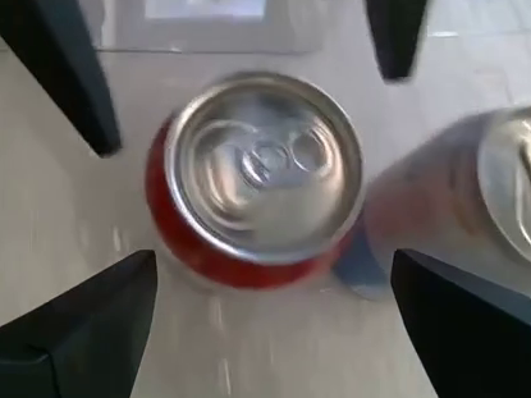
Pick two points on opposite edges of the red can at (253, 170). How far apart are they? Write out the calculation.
Actual span ≈ 5.8 cm
Edges: (253, 73), (253, 288)
Span in the image = 288 − 73 = 215 px
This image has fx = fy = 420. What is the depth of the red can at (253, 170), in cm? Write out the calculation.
Depth = focal length × actual span ÷ span in the image = 420 × 5.8 ÷ 215 = 11.3 cm
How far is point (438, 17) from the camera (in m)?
0.29
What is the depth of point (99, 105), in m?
0.10
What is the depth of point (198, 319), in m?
0.21
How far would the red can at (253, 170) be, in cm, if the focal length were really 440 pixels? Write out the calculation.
Depth = focal length × actual span ÷ span in the image = 440 × 5.8 ÷ 215 = 11.9 cm
